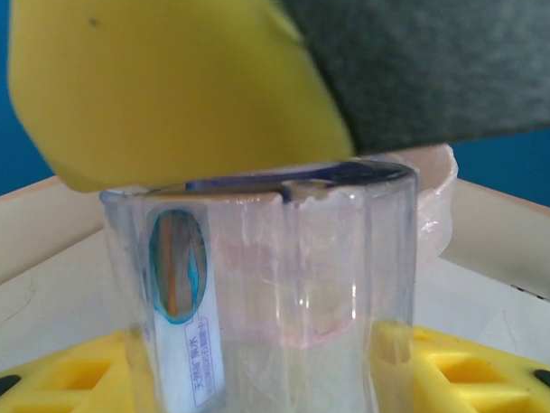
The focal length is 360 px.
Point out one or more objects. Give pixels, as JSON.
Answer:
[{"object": "bottle", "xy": [269, 287]}]

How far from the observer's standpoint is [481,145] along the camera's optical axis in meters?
0.597

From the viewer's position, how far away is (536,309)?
0.558 meters

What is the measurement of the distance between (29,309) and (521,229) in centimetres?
78.1

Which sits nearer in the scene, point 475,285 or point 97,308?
point 97,308

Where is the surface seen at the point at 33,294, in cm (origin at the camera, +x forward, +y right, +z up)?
(49.0, -33.9, -12.3)

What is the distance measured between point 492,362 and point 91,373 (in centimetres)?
8.0

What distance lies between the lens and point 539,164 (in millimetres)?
564

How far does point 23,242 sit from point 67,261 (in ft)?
0.214

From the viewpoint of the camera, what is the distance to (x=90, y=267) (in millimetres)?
542

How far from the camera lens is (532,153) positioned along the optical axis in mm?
563

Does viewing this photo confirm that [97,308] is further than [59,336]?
Yes

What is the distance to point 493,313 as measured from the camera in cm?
54.4

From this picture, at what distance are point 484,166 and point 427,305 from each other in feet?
0.851

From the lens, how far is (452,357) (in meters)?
0.071

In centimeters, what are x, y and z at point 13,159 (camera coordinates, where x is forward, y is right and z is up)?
(46.2, -34.7, 6.2)

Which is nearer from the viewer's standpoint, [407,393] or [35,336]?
[407,393]

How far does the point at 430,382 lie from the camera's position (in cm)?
6.1
